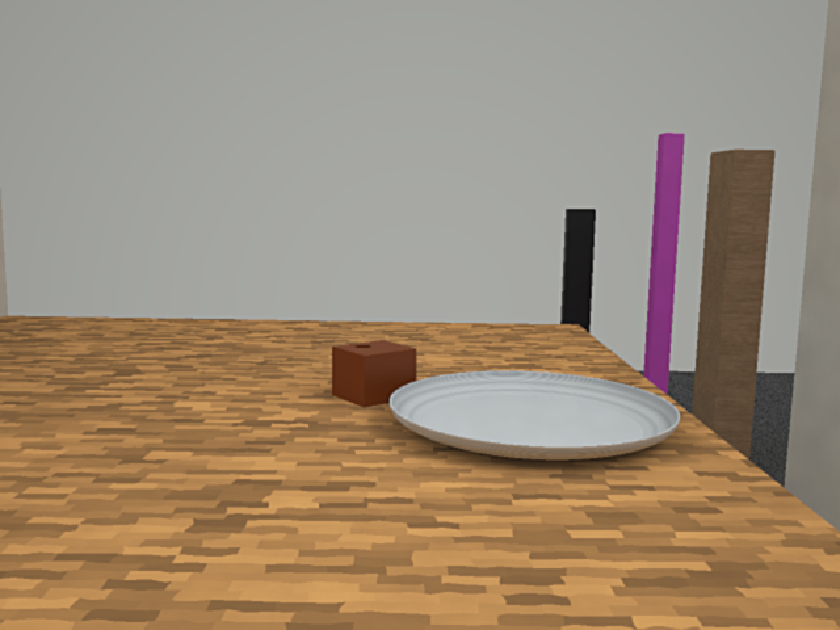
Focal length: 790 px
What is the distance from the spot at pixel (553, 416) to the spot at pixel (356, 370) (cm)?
18.7cm
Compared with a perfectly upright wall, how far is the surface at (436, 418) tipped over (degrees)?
90 deg
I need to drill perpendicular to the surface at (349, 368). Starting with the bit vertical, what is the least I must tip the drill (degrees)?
90 deg
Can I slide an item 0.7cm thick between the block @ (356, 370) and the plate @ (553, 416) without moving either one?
Yes
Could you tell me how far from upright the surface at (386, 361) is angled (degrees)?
0 deg
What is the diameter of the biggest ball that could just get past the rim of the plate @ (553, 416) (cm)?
24.2cm
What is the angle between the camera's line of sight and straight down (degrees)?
81 deg
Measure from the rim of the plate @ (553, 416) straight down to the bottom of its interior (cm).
1.8cm
